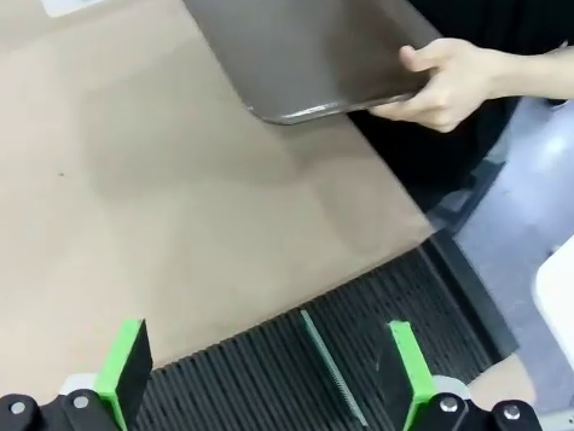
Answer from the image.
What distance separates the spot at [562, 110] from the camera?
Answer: 208.0 cm
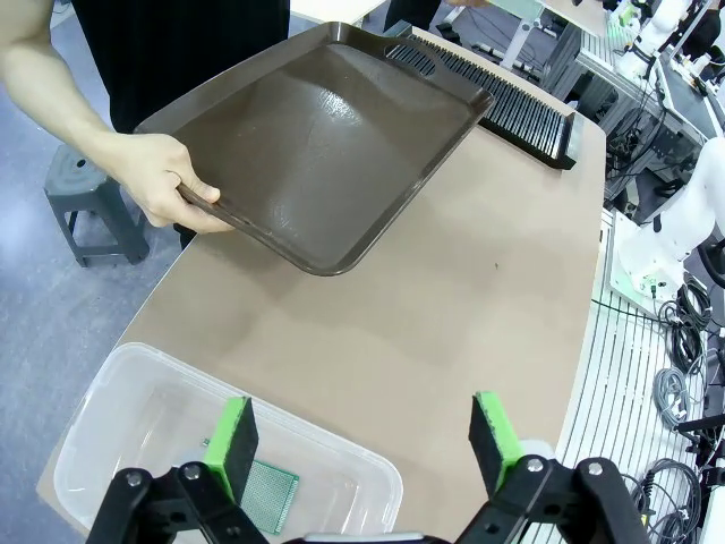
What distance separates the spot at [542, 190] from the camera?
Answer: 71.1 cm
